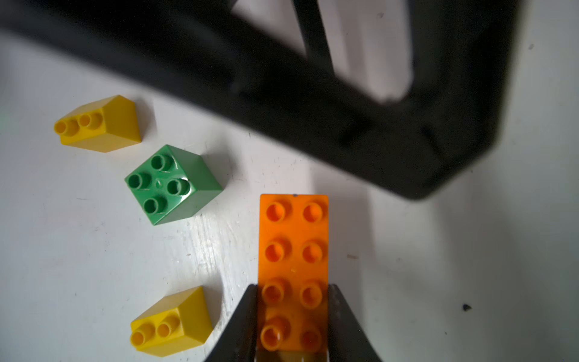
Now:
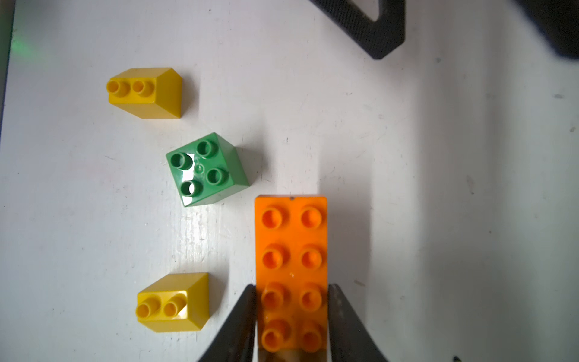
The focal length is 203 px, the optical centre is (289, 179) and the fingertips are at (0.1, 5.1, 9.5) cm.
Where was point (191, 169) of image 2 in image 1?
[151, 186]
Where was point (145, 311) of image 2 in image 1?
[140, 338]
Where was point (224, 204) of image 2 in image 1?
[202, 215]
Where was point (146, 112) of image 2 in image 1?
[104, 145]
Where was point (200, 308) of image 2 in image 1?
[200, 322]
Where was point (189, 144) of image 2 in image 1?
[145, 162]
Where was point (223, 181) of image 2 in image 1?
[185, 190]
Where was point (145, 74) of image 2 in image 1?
[92, 107]
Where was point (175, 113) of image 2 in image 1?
[133, 138]
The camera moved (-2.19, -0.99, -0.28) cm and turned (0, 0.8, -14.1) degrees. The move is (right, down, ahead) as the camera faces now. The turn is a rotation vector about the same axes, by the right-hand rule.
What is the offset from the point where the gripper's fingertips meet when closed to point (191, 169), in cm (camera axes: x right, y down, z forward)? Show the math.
Same point in image 1: (151, 186)
Lens distortion: small
Corrected for the turn = (151, 186) rotated by (0, -0.8, 14.1) degrees = (149, 152)
Shift in x = 149 - 191 = -42 px
Pixels from centre = 149 - 289 = -140 px
Depth = (focal length * move right - pixels from centre * move ahead) / shift = (203 * (-2.19) - (-140) * (-0.28)) / (-42) = (-444.57 - 39.2) / (-42) = -483.77 / (-42) = 11.5 cm
Right of the camera = (x - centre x) * depth / focal length = (191 - 289) * 11.5 / 203 = -5.6 cm
Down from the camera = (y - centre y) * depth / focal length = (169 - 179) * 11.5 / 203 = -0.6 cm
Offset = (right, down, depth) - fingertips = (-5.6, -0.6, 11.5) - (0.1, 5.1, 9.5) = (-5.7, -5.7, 2.0) cm
Is that point where the fingertips would close? no
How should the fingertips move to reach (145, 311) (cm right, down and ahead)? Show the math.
Same point in image 1: (140, 338)
Lens distortion: small
Corrected for the turn = (140, 338) rotated by (0, -0.8, 14.1) degrees = (101, 298)
Shift in x = 101 - 145 = -44 px
Pixels from centre = 101 - 289 = -188 px
Depth = (focal length * move right - pixels from centre * move ahead) / shift = (203 * (-2.19) - (-188) * (-0.28)) / (-44) = (-444.57 - 52.64) / (-44) = -497.21 / (-44) = 11.3 cm
Right of the camera ≈ -8.1 cm
Down from the camera ≈ 6.9 cm
Offset = (right, down, depth) - fingertips = (-8.1, 6.9, 11.3) - (0.1, 5.1, 9.5) = (-8.2, 1.8, 1.8) cm
Is that point where the fingertips would close? no
